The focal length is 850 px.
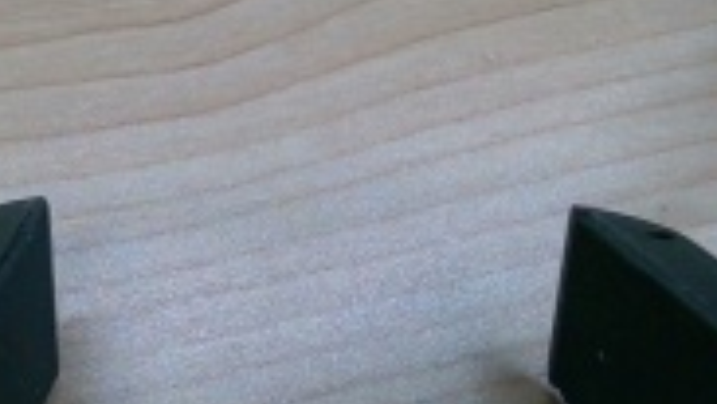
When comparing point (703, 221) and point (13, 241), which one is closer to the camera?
point (13, 241)

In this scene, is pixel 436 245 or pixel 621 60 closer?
pixel 436 245

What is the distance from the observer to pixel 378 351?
11.6cm

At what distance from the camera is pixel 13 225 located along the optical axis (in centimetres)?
8.2

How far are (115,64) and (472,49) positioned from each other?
0.059m

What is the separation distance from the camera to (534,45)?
0.488ft

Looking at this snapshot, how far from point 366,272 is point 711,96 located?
6.8 centimetres

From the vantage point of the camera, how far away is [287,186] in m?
0.127

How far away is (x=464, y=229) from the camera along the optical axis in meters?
0.128

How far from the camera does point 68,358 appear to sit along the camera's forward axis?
0.108 meters

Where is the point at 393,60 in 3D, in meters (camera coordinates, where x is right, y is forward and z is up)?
(0.005, 0.142, 0.023)

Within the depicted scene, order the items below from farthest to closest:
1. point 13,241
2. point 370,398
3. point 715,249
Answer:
point 715,249 → point 370,398 → point 13,241

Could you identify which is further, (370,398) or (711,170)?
(711,170)

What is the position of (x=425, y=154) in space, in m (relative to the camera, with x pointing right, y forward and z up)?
(0.010, 0.134, 0.007)

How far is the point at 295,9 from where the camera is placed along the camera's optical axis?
0.473ft

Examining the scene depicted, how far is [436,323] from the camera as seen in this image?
0.120 metres

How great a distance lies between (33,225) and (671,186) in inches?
3.84

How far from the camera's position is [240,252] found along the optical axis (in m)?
0.120

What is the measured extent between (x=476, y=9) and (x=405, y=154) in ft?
0.110

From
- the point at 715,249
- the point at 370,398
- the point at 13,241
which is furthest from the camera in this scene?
the point at 715,249

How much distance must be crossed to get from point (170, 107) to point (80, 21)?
0.075ft

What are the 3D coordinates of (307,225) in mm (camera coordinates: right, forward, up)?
(-8, 124, -3)
